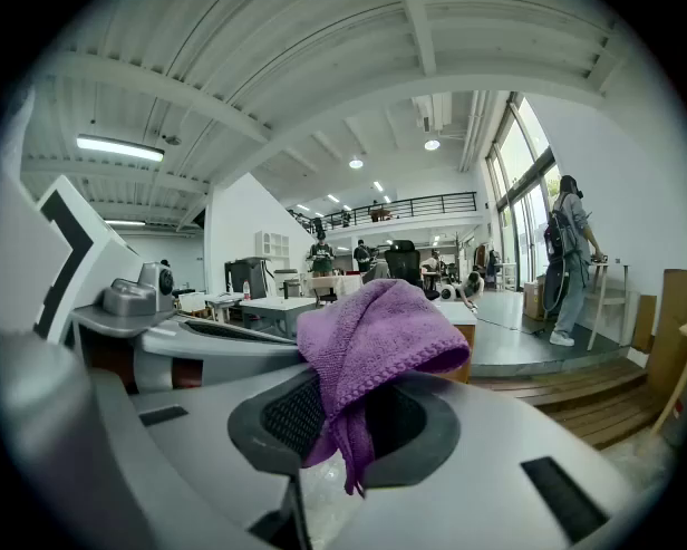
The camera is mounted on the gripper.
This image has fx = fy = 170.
3D dist the spot at x=301, y=310 to the cloth at x=369, y=338 ... 1.41 m.
real distance the spot at x=331, y=131 to the spot at x=258, y=264 ... 4.84 m.
the spot at x=258, y=264 observed depth ... 2.74 m.
distance from camera to the cloth at x=369, y=338 ... 0.09 m.
distance from camera to the spot at x=417, y=273 ... 2.20 m.
the spot at x=417, y=273 / the spot at x=366, y=232 distance ... 4.89 m.
the spot at x=224, y=257 depth from viewpoint ... 2.74 m.
